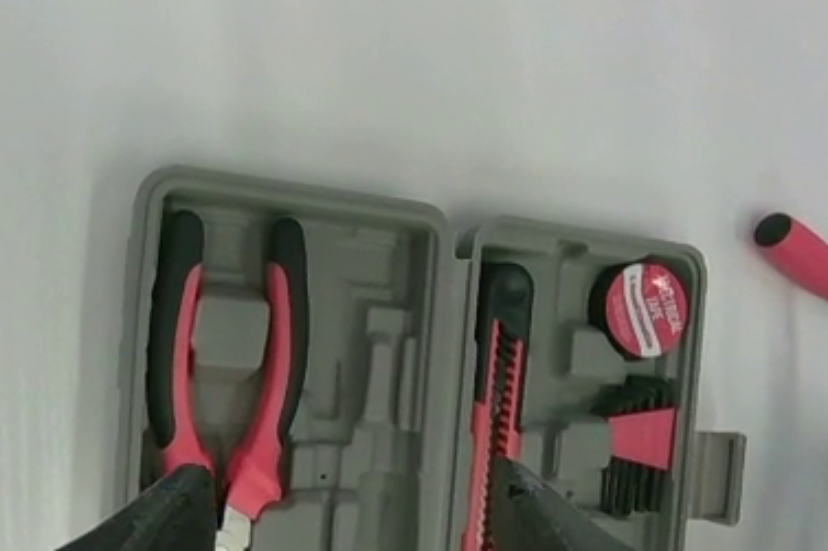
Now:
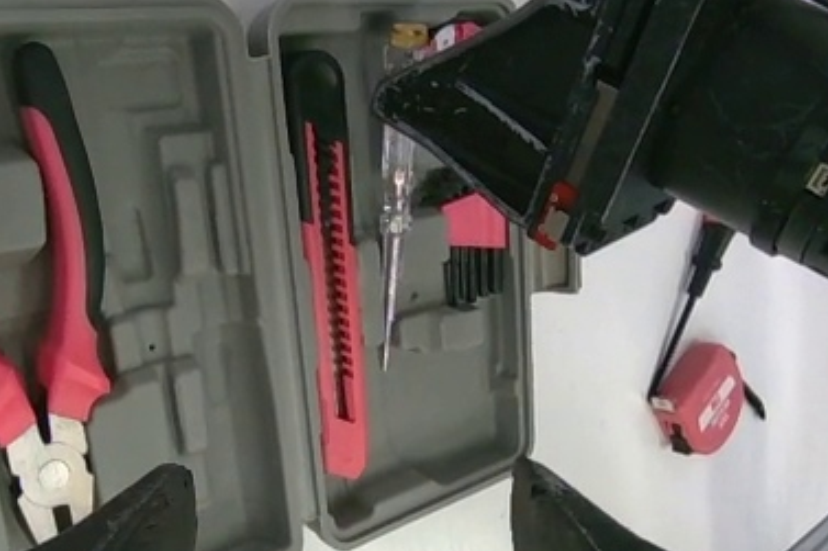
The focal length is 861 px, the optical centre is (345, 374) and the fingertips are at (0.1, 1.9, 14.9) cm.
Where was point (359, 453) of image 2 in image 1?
out of view
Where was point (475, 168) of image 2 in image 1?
[647, 391]
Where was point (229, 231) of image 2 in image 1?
[409, 394]
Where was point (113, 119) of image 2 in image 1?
[336, 287]
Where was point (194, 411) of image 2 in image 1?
[345, 540]
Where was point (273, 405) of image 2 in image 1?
out of view
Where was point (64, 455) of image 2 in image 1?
[229, 543]
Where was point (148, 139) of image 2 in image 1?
[360, 307]
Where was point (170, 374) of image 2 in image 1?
[333, 502]
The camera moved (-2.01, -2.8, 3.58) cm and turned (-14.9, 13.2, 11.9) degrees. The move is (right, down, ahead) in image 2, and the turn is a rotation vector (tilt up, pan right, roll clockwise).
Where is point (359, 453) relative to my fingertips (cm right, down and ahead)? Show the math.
Same point in image 1: out of view, so can't triangulate
Estimated depth ≈ 33.5 cm
Right of the camera = (x - centre x) × depth / focal length = (359 - 345) × 33.5 / 861 = 0.5 cm
Down from the camera = (y - centre y) × depth / focal length = (453 - 374) × 33.5 / 861 = 3.1 cm
Offset = (right, down, depth) - fingertips = (0.5, 3.1, 33.5) - (0.1, 1.9, 14.9) = (0.4, 1.2, 18.6) cm
Would closing now pinch that exact spot? no
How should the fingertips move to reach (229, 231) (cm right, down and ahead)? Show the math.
Same point in image 1: (409, 394)
Lens distortion: small
Corrected for the turn = (409, 394) rotated by (14.9, -13.2, -11.9) degrees = (187, 173)
Shift in y = 173 - 231 = -58 px
Pixels from centre = 173 - 374 = -201 px
Depth = (focal length × move down - pixels from centre × move ahead) / shift = (861 × (-2.8) - (-201) × 3.58) / (-58) = (-2410.8 - (-719.58)) / (-58) = -1691.22 / (-58) = 29.2 cm
Right of the camera = (x - centre x) × depth / focal length = (229 - 345) × 29.2 / 861 = -3.9 cm
Down from the camera = (y - centre y) × depth / focal length = (231 - 374) × 29.2 / 861 = -4.8 cm
Offset = (right, down, depth) - fingertips = (-3.9, -4.8, 29.2) - (0.1, 1.9, 14.9) = (-4.0, -6.7, 14.3) cm
Would closing now pinch that exact spot? no
